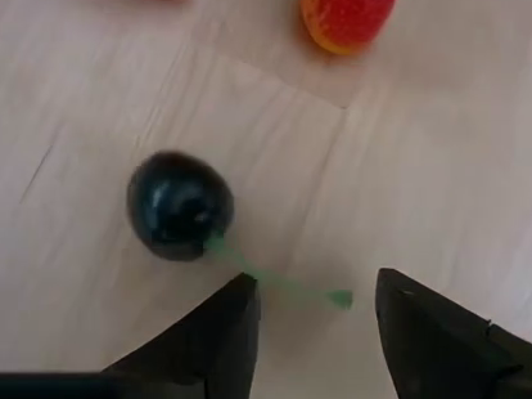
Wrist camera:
Is this statement false or true: the thin green stem seen at (291, 287) is not to the left of the dark berry seen at (180, 206)? Answer: True
Sweeping your eyes across the image from left to right, which do you reach first, the thin green stem seen at (291, 287) or the dark berry seen at (180, 206)? Answer: The dark berry
